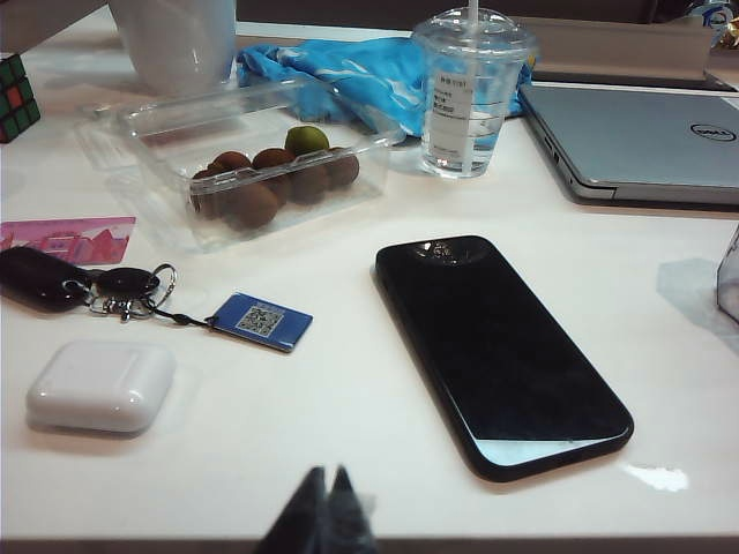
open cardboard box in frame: No
pixel of the white case: x=101, y=384
the spot at pixel x=476, y=171 z-depth (inches): 17
direct distance the spot at pixel x=106, y=55–the black phone at x=500, y=350 (inches): 24
